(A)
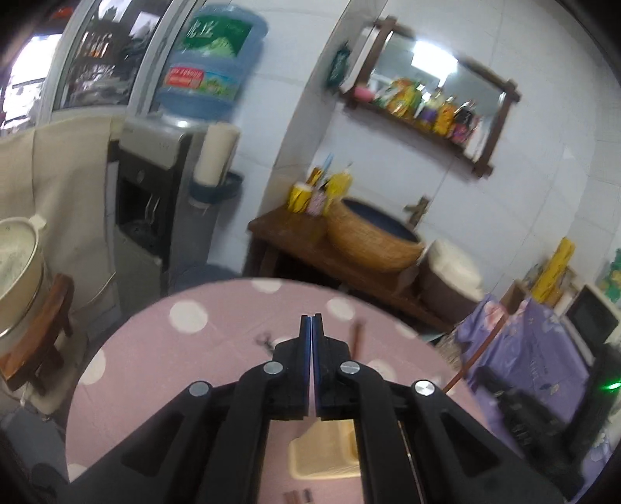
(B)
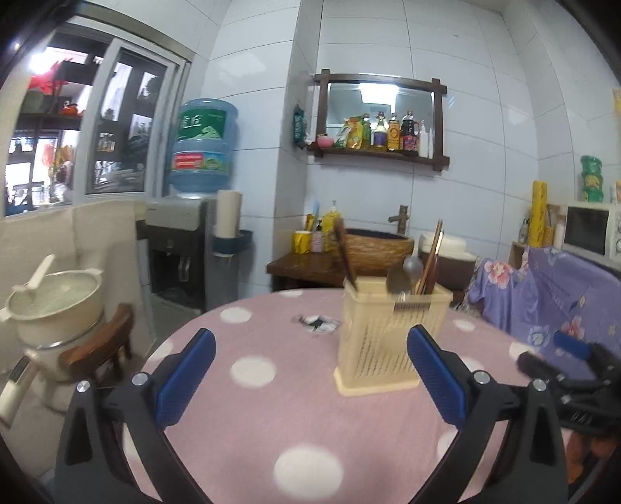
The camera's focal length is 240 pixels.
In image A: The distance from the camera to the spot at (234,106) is 0.675 m.
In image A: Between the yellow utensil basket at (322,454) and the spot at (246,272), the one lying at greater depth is the spot at (246,272).
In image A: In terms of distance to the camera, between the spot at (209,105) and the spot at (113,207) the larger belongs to the spot at (113,207).
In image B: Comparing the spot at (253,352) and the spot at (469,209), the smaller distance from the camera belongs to the spot at (253,352).
